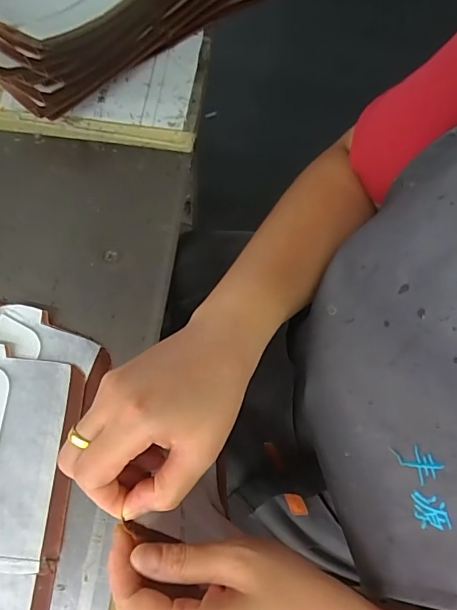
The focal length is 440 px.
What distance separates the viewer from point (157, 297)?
0.303 m

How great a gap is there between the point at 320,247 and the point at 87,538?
0.230m

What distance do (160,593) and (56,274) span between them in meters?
0.211

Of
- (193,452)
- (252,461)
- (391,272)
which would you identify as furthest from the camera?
(252,461)

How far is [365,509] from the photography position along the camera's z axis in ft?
0.744

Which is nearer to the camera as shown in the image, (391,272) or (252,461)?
(391,272)

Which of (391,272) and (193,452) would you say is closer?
(193,452)

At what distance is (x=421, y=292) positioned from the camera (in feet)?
0.704

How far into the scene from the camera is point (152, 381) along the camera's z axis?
20.6 cm

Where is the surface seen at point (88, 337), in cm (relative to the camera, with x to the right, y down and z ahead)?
(-9.3, 2.5, 28.9)

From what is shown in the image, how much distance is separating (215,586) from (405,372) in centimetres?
14.1

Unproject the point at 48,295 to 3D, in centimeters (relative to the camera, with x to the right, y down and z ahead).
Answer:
(-12.3, -0.3, 29.9)

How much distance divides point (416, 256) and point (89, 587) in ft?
0.820

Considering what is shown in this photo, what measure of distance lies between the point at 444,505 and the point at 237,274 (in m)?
0.168

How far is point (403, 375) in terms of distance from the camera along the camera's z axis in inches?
8.89

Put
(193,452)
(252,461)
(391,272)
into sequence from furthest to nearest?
(252,461), (391,272), (193,452)

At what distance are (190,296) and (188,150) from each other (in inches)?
9.49

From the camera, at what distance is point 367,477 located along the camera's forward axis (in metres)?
0.223

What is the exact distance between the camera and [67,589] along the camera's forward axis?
230 mm

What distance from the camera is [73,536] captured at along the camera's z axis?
0.241 metres

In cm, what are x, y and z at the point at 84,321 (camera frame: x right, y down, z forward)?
(-9.6, 1.5, 29.2)

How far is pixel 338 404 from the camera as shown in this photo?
0.791ft
